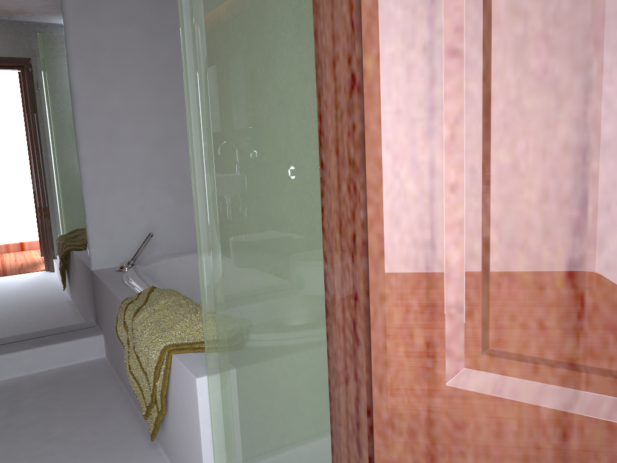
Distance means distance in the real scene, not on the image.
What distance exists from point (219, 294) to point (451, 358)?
96 cm

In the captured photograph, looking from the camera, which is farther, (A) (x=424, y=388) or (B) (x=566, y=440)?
(A) (x=424, y=388)

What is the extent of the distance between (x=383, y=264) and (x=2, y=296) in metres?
2.78

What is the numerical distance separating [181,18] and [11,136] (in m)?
1.82

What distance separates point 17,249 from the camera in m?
2.78

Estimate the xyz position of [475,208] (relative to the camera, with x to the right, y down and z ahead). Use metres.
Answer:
(0.16, -0.02, 0.51)

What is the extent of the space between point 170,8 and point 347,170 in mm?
2849

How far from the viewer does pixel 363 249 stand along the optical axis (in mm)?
614

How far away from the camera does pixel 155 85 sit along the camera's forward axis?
10.1 ft

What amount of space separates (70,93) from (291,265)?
230 centimetres

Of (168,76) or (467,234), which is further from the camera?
(168,76)

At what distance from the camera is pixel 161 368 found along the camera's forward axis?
175 centimetres

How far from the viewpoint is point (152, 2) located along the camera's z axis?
3008mm

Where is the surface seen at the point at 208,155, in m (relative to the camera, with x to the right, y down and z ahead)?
(-0.26, -0.19, 1.37)

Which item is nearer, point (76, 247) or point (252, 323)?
point (252, 323)

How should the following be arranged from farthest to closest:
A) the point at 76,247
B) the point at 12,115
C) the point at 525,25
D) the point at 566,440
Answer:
the point at 76,247 → the point at 12,115 → the point at 566,440 → the point at 525,25

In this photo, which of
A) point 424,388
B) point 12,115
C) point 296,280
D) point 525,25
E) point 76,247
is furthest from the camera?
point 76,247

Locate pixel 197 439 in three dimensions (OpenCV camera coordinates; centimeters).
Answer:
(-32, 60, 155)

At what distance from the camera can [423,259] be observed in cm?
54

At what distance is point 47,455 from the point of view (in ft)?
6.45

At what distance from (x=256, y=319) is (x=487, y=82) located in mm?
866

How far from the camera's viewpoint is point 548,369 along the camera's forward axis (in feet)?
1.62

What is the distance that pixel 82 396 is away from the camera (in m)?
2.43
